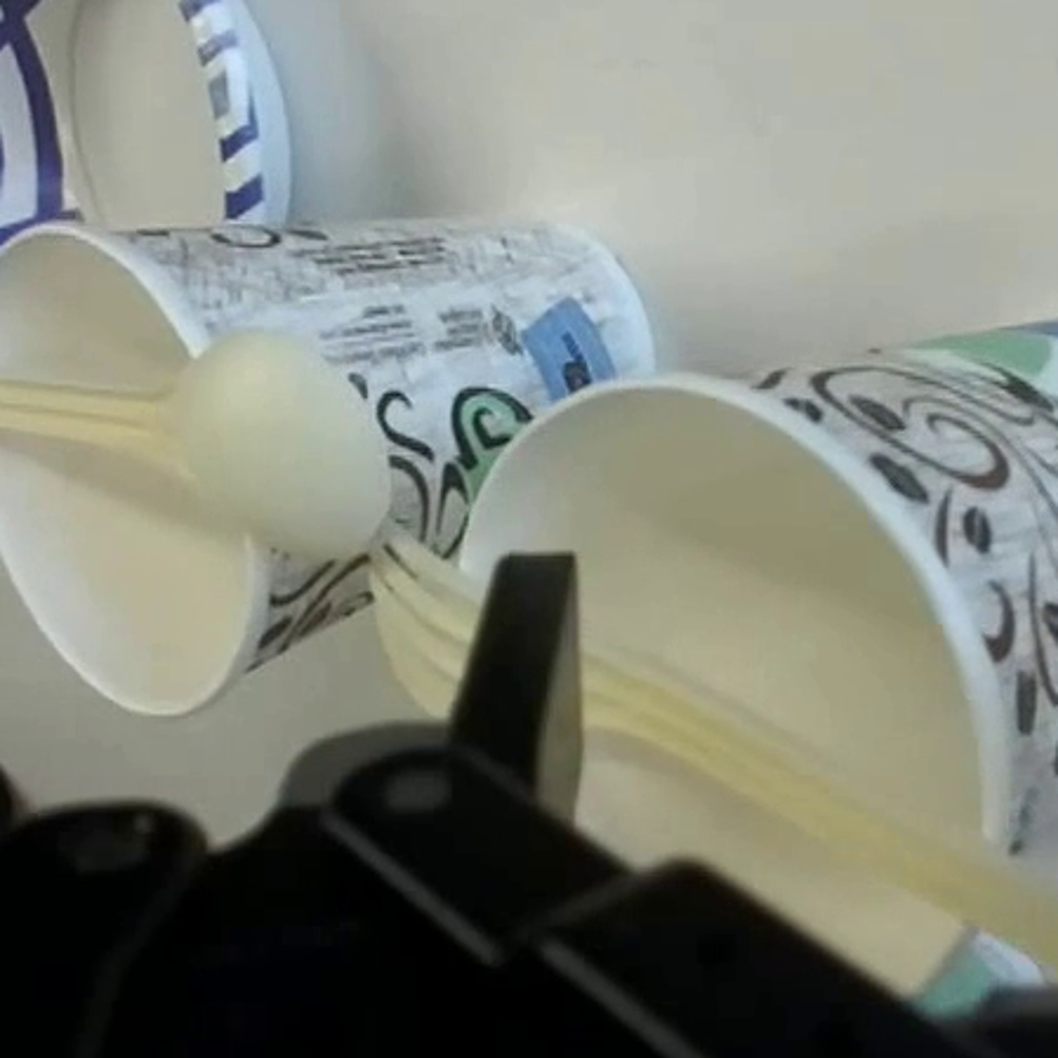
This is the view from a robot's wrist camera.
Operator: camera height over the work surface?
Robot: 10.7 inches
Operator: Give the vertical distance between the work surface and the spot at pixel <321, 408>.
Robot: 4.6 inches
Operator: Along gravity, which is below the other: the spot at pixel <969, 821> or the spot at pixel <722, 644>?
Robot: the spot at pixel <722, 644>
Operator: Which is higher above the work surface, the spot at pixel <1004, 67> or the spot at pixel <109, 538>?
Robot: the spot at pixel <109, 538>
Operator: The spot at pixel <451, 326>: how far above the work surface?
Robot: 2.3 inches
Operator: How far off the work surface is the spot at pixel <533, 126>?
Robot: 0.0 inches
